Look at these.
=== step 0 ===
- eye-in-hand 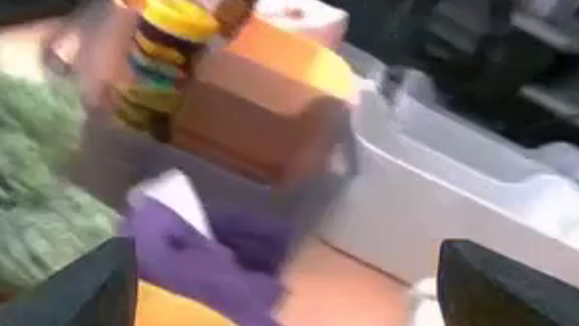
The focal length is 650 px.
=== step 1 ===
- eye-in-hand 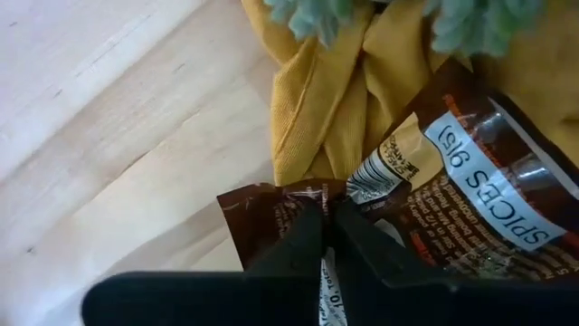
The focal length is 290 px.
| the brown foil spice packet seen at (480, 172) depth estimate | 3.2 inches |
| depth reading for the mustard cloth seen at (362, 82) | 4.1 inches |
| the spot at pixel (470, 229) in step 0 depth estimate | 17.5 inches |
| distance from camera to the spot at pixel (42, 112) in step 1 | 4.9 inches |
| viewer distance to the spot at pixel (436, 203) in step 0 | 17.3 inches |
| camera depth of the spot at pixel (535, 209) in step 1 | 3.1 inches |
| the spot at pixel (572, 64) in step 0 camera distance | 49.9 inches |
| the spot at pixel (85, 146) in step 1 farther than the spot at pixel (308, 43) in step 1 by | 0.9 inches |
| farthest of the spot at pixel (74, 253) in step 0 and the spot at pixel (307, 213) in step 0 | the spot at pixel (307, 213) in step 0 |
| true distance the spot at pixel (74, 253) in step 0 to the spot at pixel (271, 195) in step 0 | 8.2 inches |
